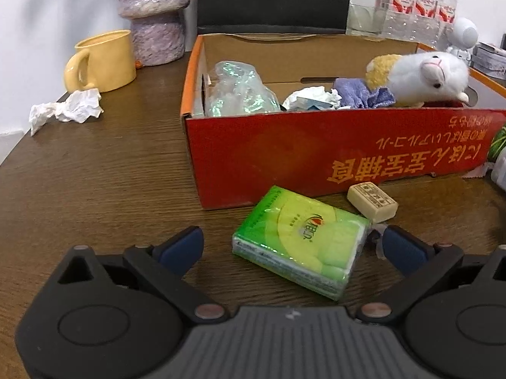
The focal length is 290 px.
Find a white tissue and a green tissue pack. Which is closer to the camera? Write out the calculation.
White tissue: pixel (311, 93), depth ≈ 27.4 cm
Green tissue pack: pixel (306, 240), depth ≈ 14.7 cm
Comparison: 14.7 < 27.4
Closer to the camera: green tissue pack
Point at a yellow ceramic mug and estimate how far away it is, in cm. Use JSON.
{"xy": [101, 64], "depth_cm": 32.2}
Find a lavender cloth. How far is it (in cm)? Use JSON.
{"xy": [355, 94], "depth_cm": 30.3}
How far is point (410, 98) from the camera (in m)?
0.262
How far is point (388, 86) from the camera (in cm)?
27.7
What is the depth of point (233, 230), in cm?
17.6
